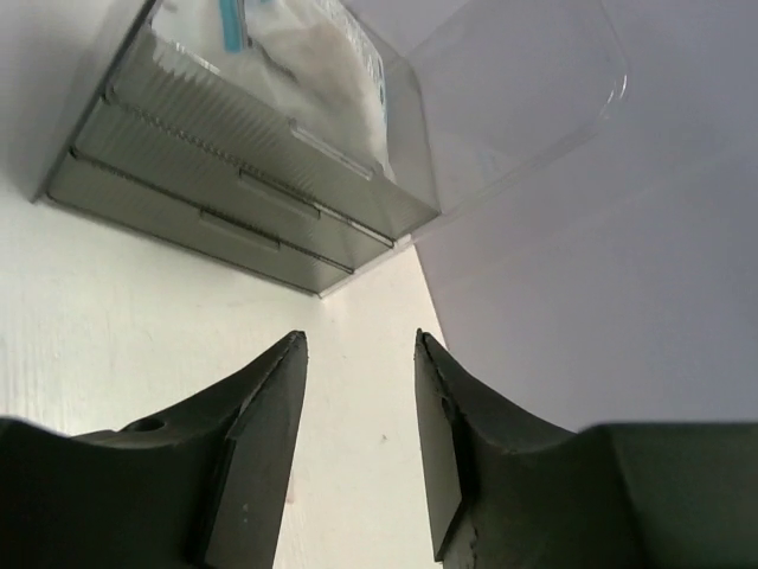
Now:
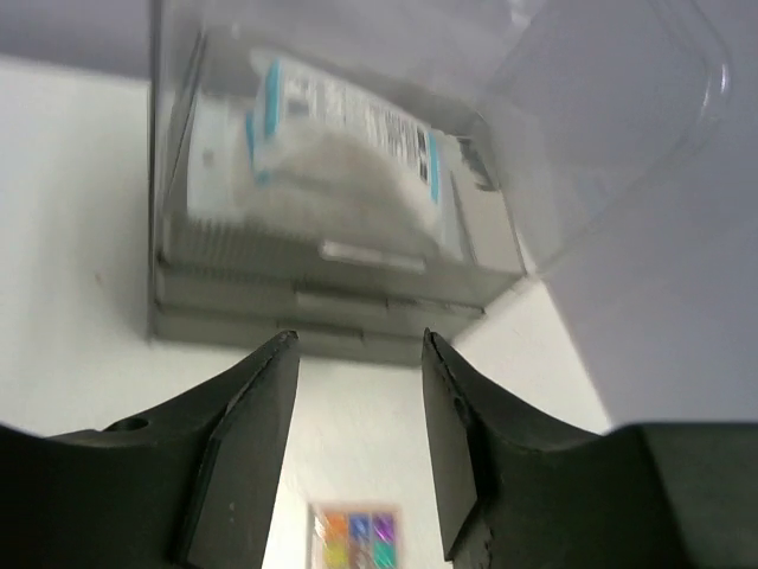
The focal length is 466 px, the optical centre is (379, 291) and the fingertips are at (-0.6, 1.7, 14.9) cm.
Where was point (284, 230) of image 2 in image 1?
[255, 101]
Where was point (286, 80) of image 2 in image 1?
out of view
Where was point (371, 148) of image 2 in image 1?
[353, 53]
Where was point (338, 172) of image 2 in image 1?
[313, 65]
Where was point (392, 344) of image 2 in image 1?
[299, 261]
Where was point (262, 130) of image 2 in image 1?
out of view
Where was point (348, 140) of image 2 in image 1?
[337, 36]
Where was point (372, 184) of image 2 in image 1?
[340, 89]
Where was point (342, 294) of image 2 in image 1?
[281, 190]
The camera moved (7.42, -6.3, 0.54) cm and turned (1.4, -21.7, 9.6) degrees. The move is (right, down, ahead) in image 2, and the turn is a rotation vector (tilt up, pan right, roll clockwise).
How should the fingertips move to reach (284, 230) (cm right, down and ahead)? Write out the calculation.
Match in image 1: (255, 101)
Lens distortion: small
With the camera's turn undone = (255, 101) rotated by (-1.4, 21.7, -9.6) degrees = (406, 129)
Disparity in x = 406 - 284 = 122 px
Pixels from centre = 406 - 379 = 27 px
Depth = (focal length * move right - pixels from centre * move ahead) / disparity = (466 * 7.42 - 27 * 0.54) / 122 = (3457.72 - 14.58) / 122 = 3443.14 / 122 = 28.2 cm
Right of the camera = (x - centre x) * depth / focal length = (284 - 379) * 28.2 / 466 = -5.7 cm
Down from the camera = (y - centre y) * depth / focal length = (230 - 291) * 28.2 / 466 = -3.7 cm
From the fingertips = (right, down, depth) - fingertips = (-5.7, -3.7, 28.2) - (-0.6, 1.7, 14.9) = (-5.1, -5.4, 13.3) cm
Between the fingers? no
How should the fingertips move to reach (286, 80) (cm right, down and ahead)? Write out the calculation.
Match in image 1: out of view, so can't triangulate
Depth by eye: about 28.1 cm
Right of the camera: about -5.7 cm
Down from the camera: about -12.9 cm
From the fingertips = (right, down, depth) - fingertips = (-5.7, -12.9, 28.1) - (-0.6, 1.7, 14.9) = (-5.1, -14.6, 13.2) cm
Between the fingers? no
